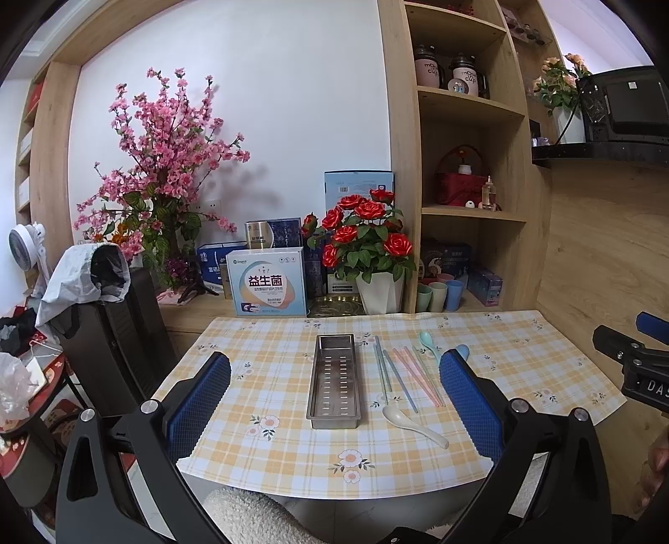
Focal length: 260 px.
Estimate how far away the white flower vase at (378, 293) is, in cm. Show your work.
True size ≈ 13.9 cm
Endpoints: (360, 294), (402, 292)
Size in the image = √((402 - 360)² + (294 - 292)²) = 42 px
Depth = focal length × true size / size in the image = 260 × 13.9 / 42 = 86.0 cm
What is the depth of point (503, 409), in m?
0.066
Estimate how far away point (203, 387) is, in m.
0.086
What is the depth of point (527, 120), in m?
0.559
